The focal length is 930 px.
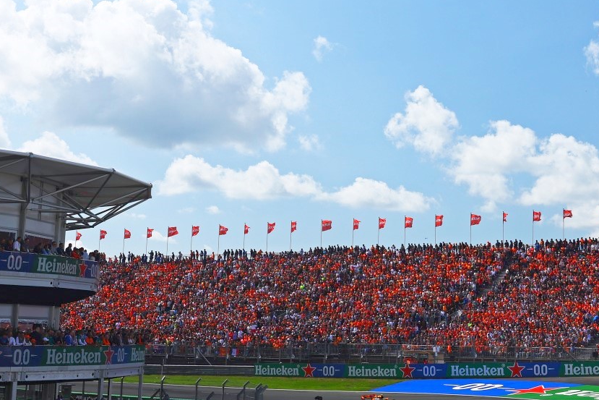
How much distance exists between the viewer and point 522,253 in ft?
217

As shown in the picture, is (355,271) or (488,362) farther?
(355,271)

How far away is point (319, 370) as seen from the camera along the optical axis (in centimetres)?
5961

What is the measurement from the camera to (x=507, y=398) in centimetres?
4753

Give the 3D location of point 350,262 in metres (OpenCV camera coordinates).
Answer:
(4.08, 4.97, 73.52)

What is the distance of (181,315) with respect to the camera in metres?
74.9

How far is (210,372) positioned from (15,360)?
3117 centimetres

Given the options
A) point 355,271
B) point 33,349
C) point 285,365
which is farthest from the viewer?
point 355,271

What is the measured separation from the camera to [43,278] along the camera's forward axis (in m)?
34.6

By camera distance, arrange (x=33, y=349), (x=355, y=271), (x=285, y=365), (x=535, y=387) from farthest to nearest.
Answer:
1. (x=355, y=271)
2. (x=285, y=365)
3. (x=535, y=387)
4. (x=33, y=349)

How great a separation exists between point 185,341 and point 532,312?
955 inches

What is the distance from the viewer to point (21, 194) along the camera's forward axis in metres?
37.3

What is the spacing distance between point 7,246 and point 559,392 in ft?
93.8

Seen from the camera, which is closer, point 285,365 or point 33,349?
point 33,349

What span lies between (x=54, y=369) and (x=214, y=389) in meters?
21.5

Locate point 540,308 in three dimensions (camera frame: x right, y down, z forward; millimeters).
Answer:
(15361, 6900, 58681)

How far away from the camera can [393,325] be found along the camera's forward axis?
62.9 m

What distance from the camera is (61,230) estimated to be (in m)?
40.6

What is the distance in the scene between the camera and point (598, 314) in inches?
2186

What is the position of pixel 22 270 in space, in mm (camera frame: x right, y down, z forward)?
(-9928, 2510, 33940)

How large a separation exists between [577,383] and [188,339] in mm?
29424

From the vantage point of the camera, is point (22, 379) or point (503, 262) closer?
point (22, 379)

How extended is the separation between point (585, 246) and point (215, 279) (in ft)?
102
